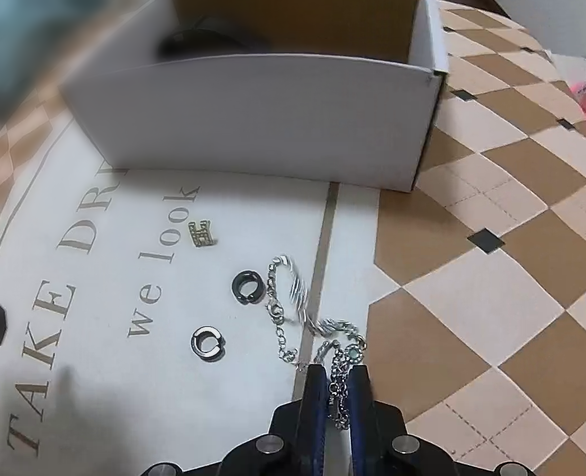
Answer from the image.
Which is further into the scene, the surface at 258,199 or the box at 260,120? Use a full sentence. Of the two, the surface at 258,199 and the box at 260,120, the farther is the surface at 258,199.
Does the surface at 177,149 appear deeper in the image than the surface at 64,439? yep
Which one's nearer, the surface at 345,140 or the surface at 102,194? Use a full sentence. Comparing the surface at 345,140 and the surface at 102,194, the smaller distance from the camera belongs to the surface at 345,140.
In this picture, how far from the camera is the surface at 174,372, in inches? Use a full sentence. The distance between the lens and the surface at 174,372 is 5 inches.
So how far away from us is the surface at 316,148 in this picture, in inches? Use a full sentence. Measured from the camera, the surface at 316,148 is 6 inches away.
